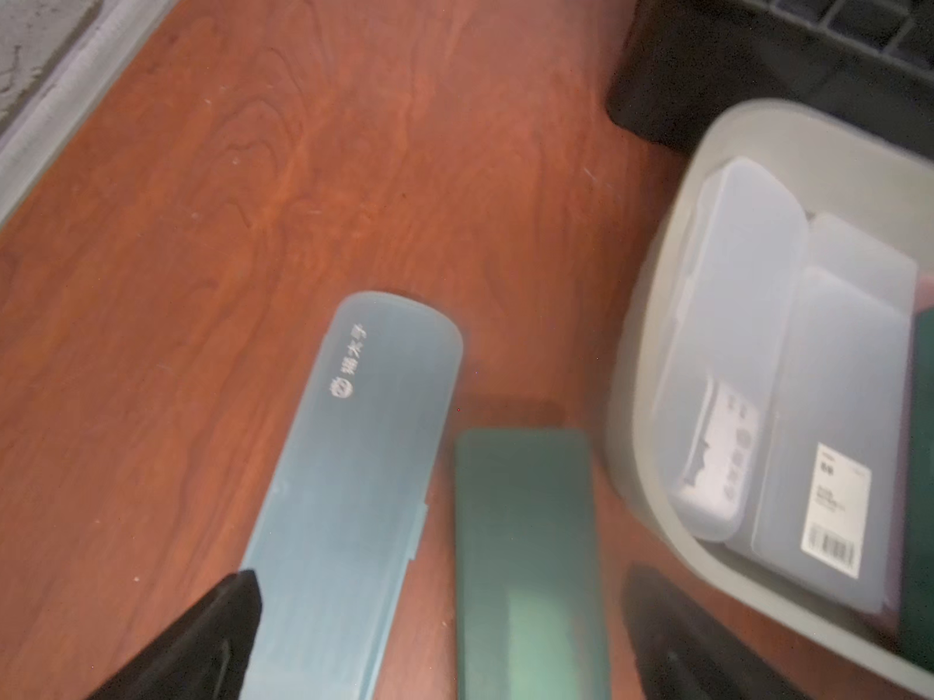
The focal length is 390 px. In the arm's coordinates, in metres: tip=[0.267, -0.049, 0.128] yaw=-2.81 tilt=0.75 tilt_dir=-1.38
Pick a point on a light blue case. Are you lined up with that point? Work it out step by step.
Light blue case: at (338, 528)
Spot straight below the gripper: (419, 529)
Error right in the picture ≈ -0.039 m
Error up in the picture ≈ 0.002 m
Picture right, in the arm's axes = (cos(yaw), sin(yaw)) = (cos(-2.81), sin(-2.81)) = (-0.946, -0.326)
Picture up, in the arm's axes = (-sin(yaw), cos(yaw)) = (0.326, -0.946)
Move = error right × picture right + error up × picture up = -0.039 × (-0.946, -0.326) + 0.002 × (0.326, -0.946) = (0.038, 0.011) m
New position = tip + move = (0.267, -0.049) + (0.038, 0.011) = (0.305, -0.038) m
Distance to move = √(0.038² + 0.011²) = 0.040 m
Lined up (within 0.02 m)? 0.040 ≥ 0.02, so no
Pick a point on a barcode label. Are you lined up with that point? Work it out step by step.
Barcode label: at (832, 526)
Spot straight below the gripper: (419, 529)
Error right in the picture ≈ 0.215 m
Error up in the picture ≈ -0.001 m
Picture right, in the arm's axes = (cos(yaw), sin(yaw)) = (cos(-2.81), sin(-2.81)) = (-0.946, -0.326)
Picture up, in the arm's axes = (-sin(yaw), cos(yaw)) = (0.326, -0.946)
Move = error right × picture right + error up × picture up = 0.215 × (-0.946, -0.326) + (-0.001) × (0.326, -0.946) = (-0.204, -0.069) m
New position = tip + move = (0.267, -0.049) + (-0.204, -0.069) = (0.063, -0.118) m
Distance to move = √((-0.204)² + (-0.069)²) = 0.215 m
Lined up (within 0.02 m)? 0.215 ≥ 0.02, so no
